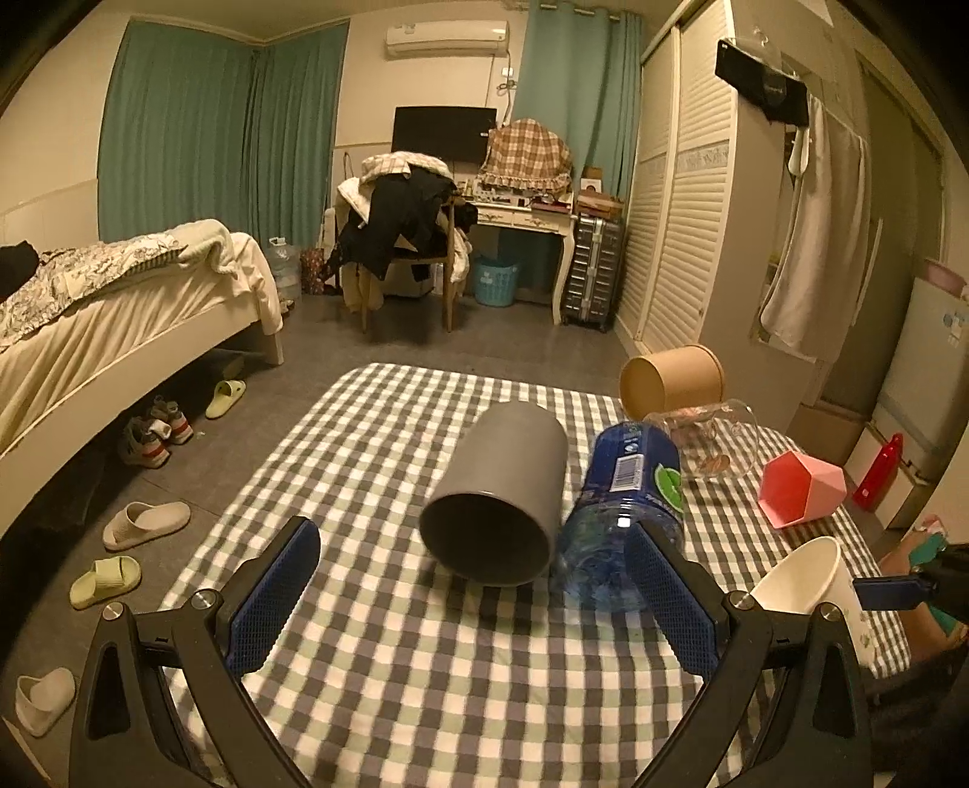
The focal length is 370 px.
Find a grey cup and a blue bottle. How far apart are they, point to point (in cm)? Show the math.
Grey cup: at (492, 513), depth ≈ 22.9 cm
Blue bottle: at (634, 466), depth ≈ 19.1 cm
Offset in the image plane ≈ 8.3 cm
Depth offset = 22.9 - 19.1 = 3.8 cm
Distance = √(offset in the image plane² + depth offset²) = √(8.3² + 3.8²) = 9.1 cm
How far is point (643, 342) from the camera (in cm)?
182.3
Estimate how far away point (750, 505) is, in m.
0.261
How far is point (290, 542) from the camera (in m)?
0.087
